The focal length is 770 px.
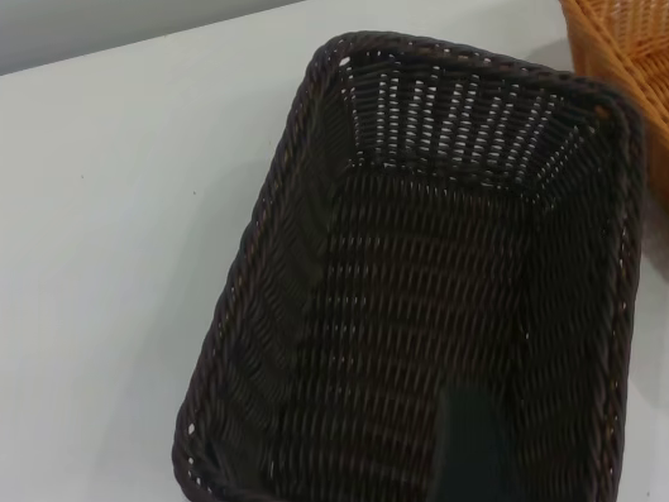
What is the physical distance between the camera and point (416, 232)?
51.7 centimetres

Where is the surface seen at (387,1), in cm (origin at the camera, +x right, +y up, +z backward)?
(4.4, 20.8, -65.3)

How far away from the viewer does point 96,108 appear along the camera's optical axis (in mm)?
591

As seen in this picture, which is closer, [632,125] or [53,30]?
[632,125]

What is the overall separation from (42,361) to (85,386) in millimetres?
34

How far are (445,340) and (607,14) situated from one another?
0.280 metres

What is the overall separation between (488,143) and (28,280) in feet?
1.044

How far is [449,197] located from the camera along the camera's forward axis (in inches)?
20.93

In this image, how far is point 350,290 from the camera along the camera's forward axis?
496 mm

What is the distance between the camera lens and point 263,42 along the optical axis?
0.628 m

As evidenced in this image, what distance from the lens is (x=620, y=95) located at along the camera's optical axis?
0.471 metres

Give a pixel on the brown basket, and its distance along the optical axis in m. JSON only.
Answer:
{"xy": [667, 70], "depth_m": 0.607}

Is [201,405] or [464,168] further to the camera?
[464,168]

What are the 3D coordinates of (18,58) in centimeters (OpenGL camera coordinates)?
(-26.4, 16.1, -65.8)

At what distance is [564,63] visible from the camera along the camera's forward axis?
2.030ft

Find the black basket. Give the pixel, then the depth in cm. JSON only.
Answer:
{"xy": [453, 297], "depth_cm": 49.0}

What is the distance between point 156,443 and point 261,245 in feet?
0.467

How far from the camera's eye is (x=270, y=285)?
0.426m
